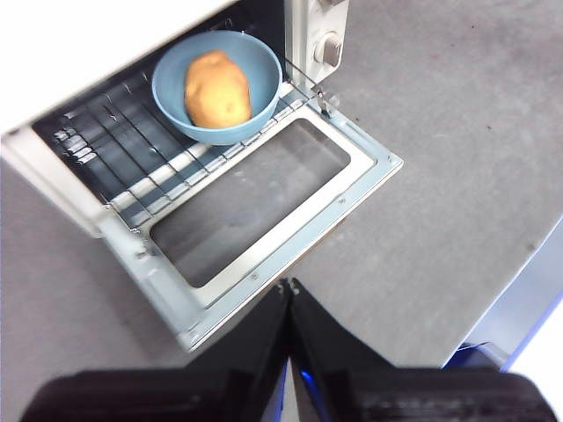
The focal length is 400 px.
true width of the potato at (215, 89) = 64 millimeters.
the potato at (215, 89) depth (from camera) = 394 millimeters.
